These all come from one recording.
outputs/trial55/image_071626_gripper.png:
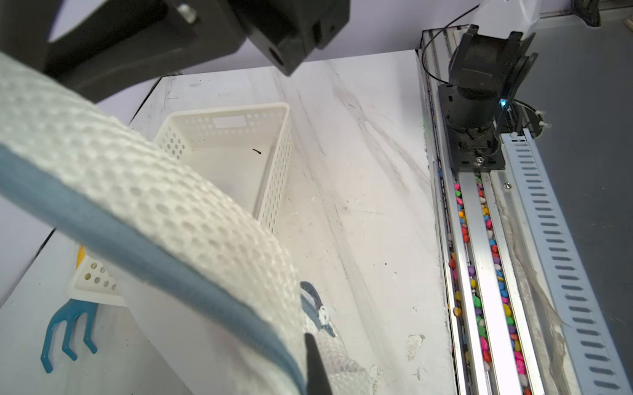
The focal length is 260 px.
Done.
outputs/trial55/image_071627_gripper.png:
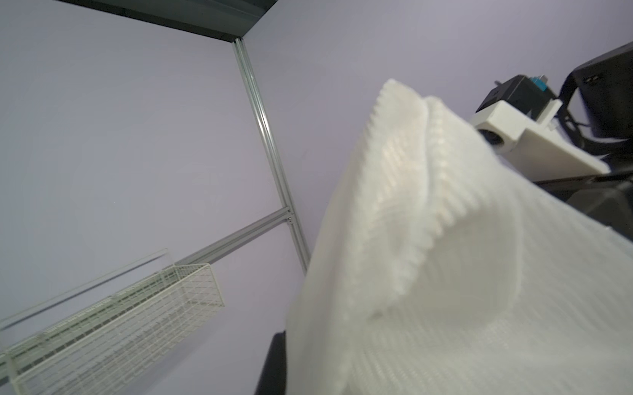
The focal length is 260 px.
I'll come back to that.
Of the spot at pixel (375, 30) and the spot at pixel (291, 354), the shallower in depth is the spot at pixel (291, 354).
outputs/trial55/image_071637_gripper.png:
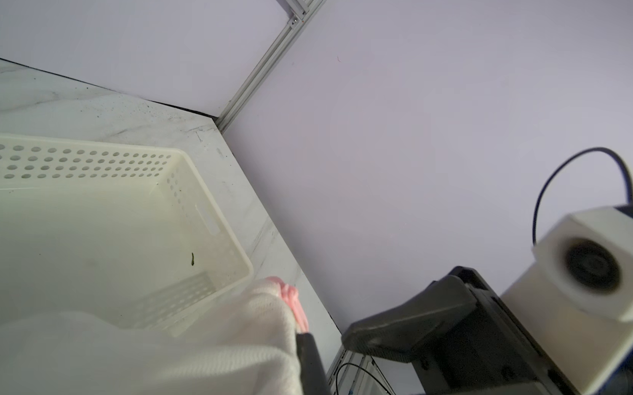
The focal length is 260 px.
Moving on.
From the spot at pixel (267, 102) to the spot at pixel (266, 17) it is 20 cm.
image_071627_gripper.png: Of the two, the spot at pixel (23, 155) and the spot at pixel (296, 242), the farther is the spot at pixel (296, 242).
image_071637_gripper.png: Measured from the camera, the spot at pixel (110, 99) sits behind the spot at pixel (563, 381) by 36 cm.
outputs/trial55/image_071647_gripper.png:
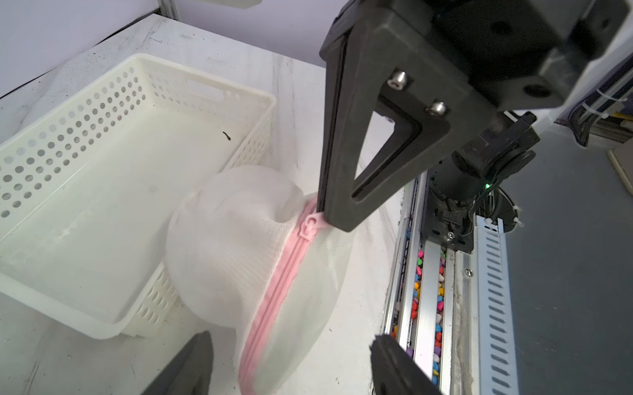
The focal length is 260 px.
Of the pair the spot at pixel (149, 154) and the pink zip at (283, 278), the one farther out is the spot at pixel (149, 154).
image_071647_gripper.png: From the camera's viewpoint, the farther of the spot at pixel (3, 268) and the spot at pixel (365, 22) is the spot at pixel (3, 268).
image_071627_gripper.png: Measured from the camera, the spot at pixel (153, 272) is 51 cm away.
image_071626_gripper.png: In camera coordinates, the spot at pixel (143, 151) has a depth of 6 cm.
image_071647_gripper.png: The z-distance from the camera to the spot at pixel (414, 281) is 35 cm.
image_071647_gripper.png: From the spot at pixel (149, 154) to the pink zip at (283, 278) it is 38 cm.
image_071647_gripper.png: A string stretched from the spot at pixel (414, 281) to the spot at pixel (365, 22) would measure 32 cm.
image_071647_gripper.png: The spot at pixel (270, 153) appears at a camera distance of 44 cm.
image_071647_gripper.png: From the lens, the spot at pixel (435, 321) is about 33 cm away.
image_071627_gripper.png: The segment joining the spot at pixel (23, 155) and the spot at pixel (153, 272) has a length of 29 cm.
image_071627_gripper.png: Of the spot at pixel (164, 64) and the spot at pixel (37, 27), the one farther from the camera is the spot at pixel (164, 64).
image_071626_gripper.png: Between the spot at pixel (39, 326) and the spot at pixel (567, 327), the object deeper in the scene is the spot at pixel (39, 326).
